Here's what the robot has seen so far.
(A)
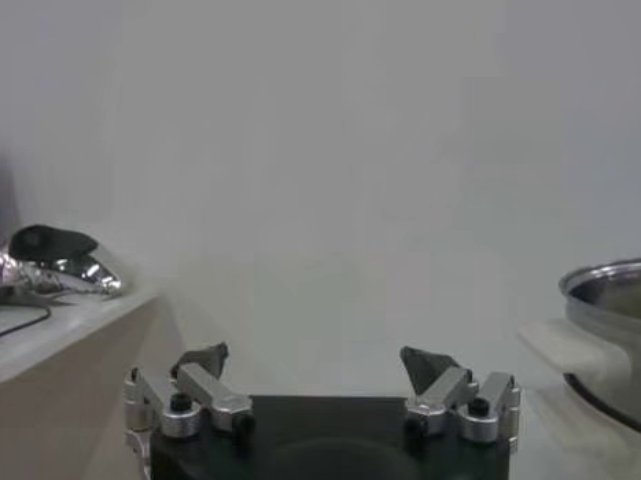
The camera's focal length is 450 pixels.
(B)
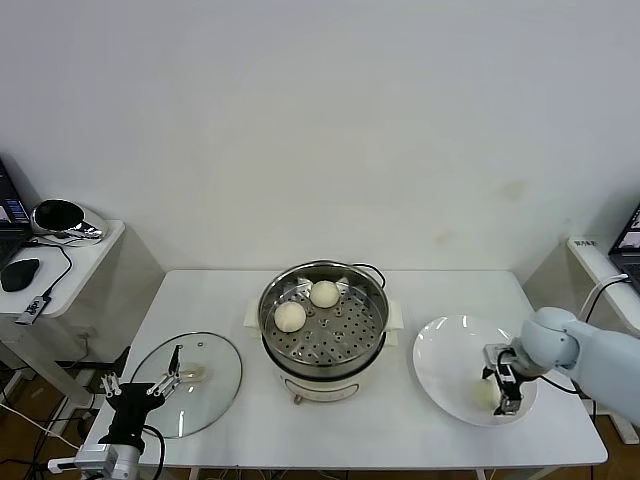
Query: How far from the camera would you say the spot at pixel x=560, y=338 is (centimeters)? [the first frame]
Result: Approx. 34.0 centimeters.
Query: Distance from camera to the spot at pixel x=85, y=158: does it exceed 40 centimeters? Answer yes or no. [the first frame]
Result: Yes.
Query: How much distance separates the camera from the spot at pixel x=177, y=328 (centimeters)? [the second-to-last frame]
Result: Approx. 71.6 centimeters.
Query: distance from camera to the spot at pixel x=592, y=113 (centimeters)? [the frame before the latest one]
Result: Approx. 63.1 centimeters.
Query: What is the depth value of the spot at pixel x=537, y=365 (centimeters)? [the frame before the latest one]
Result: Approx. 66.9 centimeters.
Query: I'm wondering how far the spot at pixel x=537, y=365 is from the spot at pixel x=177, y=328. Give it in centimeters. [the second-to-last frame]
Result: Approx. 55.0 centimeters.
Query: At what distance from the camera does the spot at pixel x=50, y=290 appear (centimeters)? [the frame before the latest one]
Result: Approx. 63.4 centimeters.
